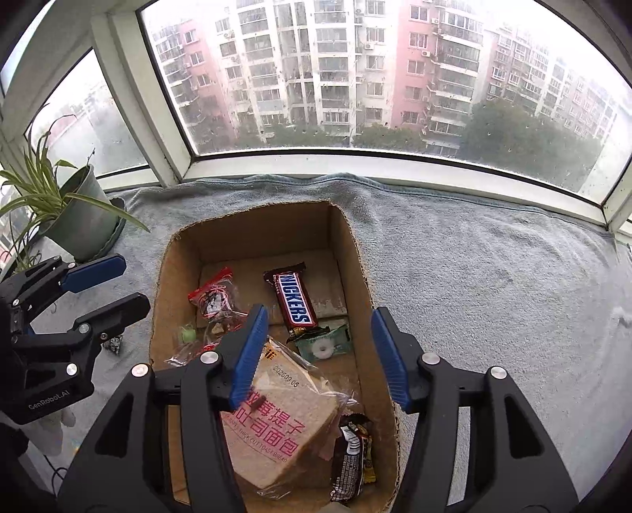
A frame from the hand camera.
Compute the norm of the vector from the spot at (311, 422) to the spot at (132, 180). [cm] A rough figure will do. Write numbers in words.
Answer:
Fifty-one centimetres.
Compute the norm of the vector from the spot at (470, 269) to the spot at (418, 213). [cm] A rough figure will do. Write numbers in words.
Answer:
Nine centimetres.
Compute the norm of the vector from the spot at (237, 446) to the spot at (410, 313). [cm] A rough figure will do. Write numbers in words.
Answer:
Nineteen centimetres.
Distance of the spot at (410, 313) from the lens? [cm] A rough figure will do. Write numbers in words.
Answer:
Twenty-one centimetres.
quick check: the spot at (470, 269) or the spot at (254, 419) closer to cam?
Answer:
The spot at (254, 419).
